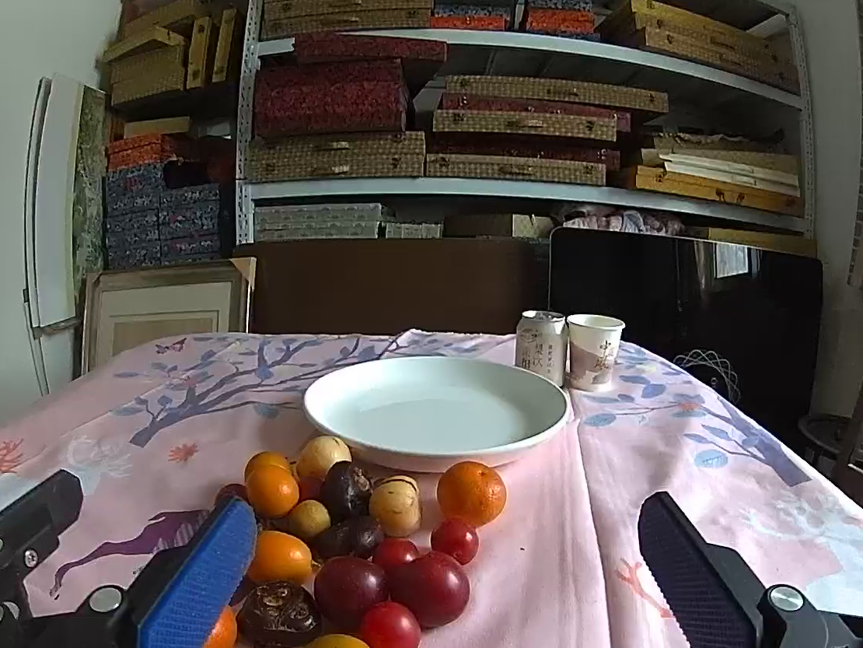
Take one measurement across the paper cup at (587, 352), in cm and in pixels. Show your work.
True span: about 6.1 cm
Edges: (568, 352), (617, 352)
Apparent span = 617 - 568 = 49 px
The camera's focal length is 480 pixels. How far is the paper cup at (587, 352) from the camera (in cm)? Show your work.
Distance from the camera = focal length * true span / apparent span = 480 * 6.1 / 49 = 59.8 cm
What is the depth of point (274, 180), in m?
1.274
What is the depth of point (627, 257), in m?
1.238
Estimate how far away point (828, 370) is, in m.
1.255
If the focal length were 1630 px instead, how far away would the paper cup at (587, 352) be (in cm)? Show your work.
Distance from the camera = focal length * true span / apparent span = 1630 * 6.1 / 49 = 202.9 cm
